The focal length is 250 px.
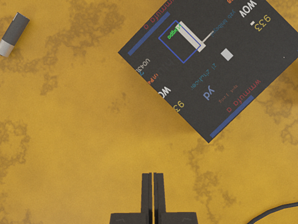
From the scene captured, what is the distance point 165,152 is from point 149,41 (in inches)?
5.13

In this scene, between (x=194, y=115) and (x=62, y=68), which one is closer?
(x=194, y=115)

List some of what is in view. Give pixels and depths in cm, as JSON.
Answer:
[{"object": "box", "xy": [211, 56], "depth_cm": 20.7}, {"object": "battery", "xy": [13, 34], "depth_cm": 27.2}]

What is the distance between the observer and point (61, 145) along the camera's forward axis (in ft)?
0.952

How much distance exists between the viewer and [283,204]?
0.277 meters

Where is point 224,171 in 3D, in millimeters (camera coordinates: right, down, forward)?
(86, 68, 280)

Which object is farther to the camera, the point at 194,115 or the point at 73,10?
the point at 73,10

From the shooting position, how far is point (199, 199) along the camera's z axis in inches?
11.18

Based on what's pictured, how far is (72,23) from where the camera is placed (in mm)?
281

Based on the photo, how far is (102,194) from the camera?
29.1 centimetres

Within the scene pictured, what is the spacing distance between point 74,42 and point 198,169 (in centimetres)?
20.1

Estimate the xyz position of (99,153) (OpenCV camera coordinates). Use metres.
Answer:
(-0.057, 0.048, 0.288)

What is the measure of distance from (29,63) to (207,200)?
0.258 m

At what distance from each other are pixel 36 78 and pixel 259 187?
283mm

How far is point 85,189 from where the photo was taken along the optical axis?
29.2 centimetres

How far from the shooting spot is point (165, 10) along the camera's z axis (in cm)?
20.7

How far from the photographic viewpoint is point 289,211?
0.914ft
